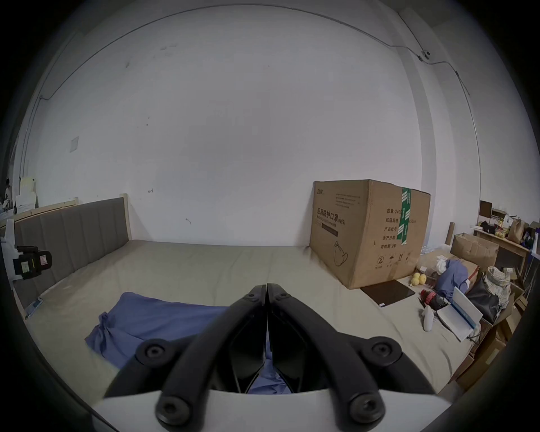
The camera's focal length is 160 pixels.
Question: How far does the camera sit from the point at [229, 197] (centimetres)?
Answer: 108.3 cm

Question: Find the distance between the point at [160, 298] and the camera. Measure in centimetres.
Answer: 46.8 cm

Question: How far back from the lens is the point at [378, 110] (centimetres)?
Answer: 106.6 cm

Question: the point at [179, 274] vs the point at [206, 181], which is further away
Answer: the point at [206, 181]

